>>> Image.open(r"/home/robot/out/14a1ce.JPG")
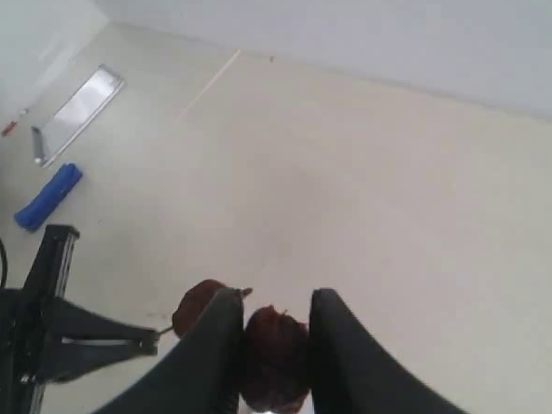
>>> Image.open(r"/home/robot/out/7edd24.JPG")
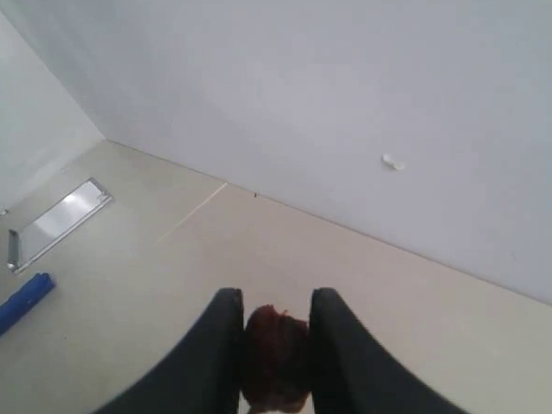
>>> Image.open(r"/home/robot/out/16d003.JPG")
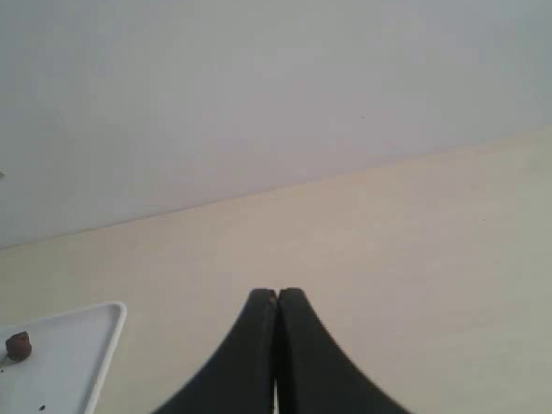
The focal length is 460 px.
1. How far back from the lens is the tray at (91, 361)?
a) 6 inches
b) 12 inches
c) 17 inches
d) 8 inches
c)
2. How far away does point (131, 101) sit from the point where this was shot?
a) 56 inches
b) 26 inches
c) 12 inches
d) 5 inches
b)
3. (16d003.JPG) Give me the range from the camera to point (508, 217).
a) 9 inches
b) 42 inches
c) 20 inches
c)
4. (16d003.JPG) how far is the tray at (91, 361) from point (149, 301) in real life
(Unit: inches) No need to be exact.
4 inches
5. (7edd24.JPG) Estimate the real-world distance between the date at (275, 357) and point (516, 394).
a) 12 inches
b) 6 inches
a)
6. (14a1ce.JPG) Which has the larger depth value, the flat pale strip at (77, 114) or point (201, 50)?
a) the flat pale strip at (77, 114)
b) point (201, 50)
a)
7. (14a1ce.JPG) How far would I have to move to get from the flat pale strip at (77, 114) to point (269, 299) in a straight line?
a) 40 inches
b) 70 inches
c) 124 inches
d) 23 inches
a)
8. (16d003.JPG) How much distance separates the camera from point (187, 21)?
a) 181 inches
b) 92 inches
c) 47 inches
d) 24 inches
d)
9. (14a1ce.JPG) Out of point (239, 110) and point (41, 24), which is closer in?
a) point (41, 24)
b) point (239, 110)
b)
